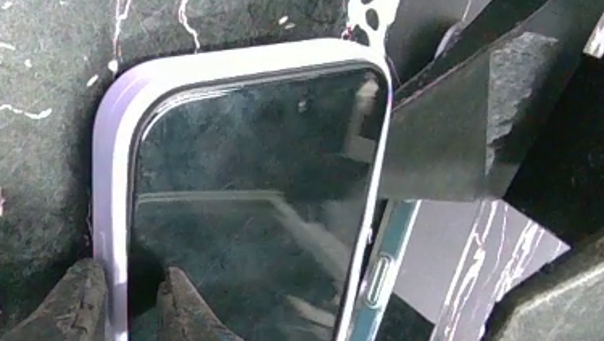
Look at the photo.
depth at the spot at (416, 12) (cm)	22.9
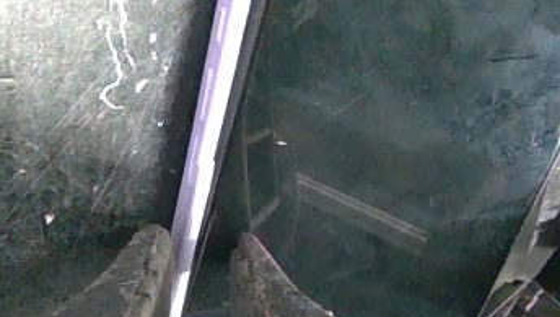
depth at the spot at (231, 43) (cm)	13.5
